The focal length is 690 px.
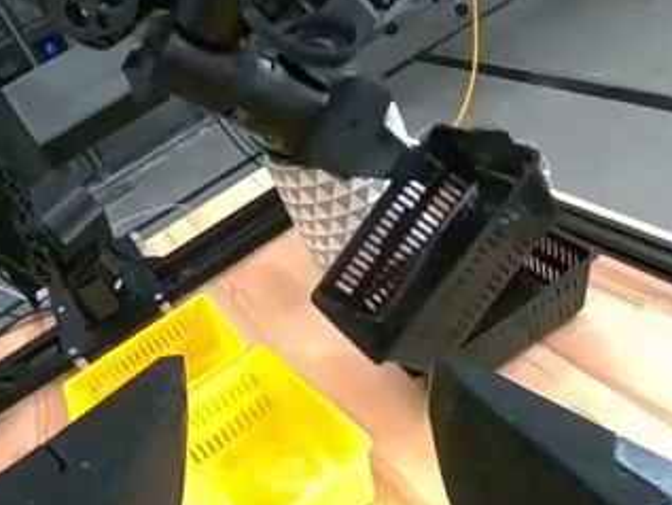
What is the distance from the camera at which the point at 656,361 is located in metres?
0.470

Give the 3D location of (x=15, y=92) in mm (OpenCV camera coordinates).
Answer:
(-678, -340, 1386)

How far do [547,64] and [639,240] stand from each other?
2.618m

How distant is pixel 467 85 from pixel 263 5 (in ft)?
9.224

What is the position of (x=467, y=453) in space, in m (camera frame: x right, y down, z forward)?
(0.017, 0.027, 0.094)

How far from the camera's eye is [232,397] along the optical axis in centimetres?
52.8

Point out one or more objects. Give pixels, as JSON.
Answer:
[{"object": "held black basket", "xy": [429, 253]}]

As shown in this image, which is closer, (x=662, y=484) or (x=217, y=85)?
(x=662, y=484)

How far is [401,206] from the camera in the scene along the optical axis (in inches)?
20.20

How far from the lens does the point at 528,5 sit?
360.4 cm

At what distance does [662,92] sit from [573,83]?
358mm

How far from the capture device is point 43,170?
2.087 ft

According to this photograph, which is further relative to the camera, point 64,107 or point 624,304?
point 64,107

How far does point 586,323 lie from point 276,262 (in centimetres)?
33.6

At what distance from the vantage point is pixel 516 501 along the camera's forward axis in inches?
3.22

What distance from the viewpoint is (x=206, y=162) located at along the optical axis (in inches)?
134.02

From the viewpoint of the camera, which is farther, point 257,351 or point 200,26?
point 257,351

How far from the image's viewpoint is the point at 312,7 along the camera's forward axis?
458 mm
